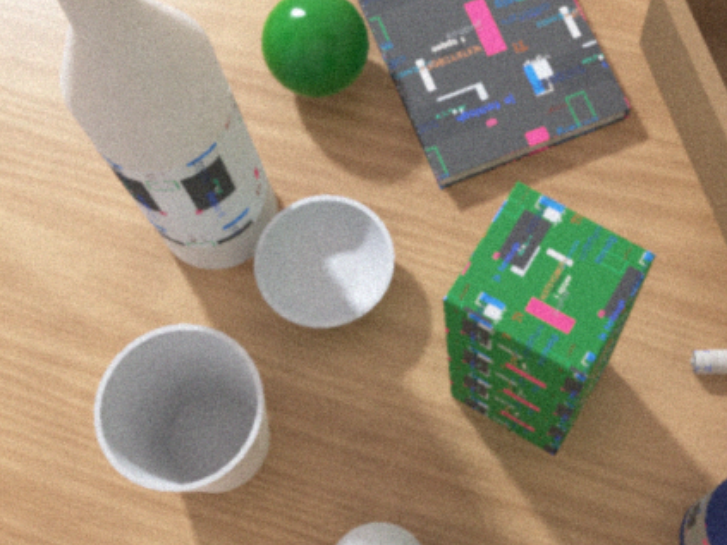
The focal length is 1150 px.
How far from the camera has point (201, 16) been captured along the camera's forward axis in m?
0.792

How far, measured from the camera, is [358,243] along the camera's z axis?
0.721 metres

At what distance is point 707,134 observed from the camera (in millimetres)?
679

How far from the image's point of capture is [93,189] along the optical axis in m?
0.756

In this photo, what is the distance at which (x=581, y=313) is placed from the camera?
501mm

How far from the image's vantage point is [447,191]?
0.734 meters

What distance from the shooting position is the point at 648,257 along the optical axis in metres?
0.506

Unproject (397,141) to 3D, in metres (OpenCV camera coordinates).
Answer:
(0.023, -0.085, 0.748)

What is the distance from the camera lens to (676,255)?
70.6 cm

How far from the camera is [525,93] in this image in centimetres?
73.4
